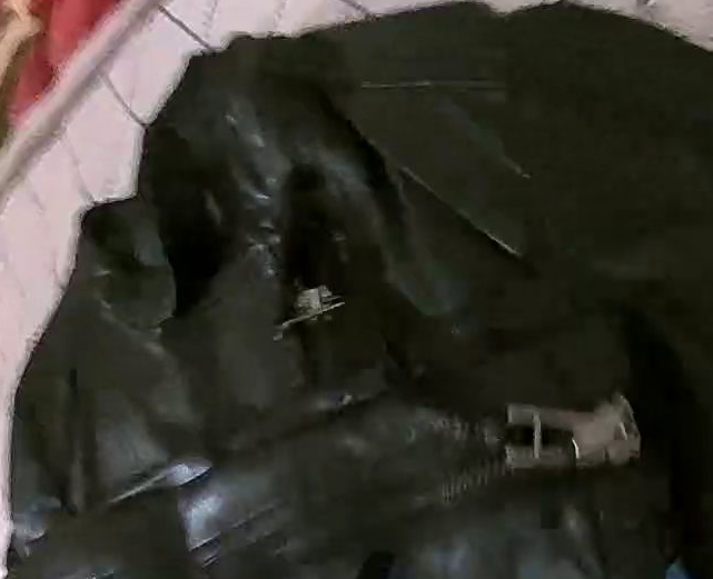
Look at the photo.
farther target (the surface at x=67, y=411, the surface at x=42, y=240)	surface at x=42, y=240
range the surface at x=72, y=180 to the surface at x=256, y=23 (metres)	0.162
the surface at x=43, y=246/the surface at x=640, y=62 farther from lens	surface at x=43, y=246
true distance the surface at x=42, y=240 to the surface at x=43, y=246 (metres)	0.005
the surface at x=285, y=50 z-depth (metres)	0.209
